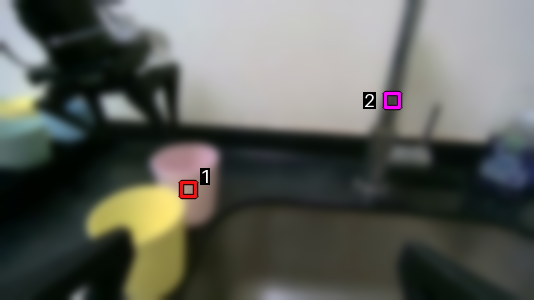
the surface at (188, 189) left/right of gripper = left
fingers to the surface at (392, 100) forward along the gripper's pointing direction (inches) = 10.9
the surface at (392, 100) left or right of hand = right
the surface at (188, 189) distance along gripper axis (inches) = 6.6
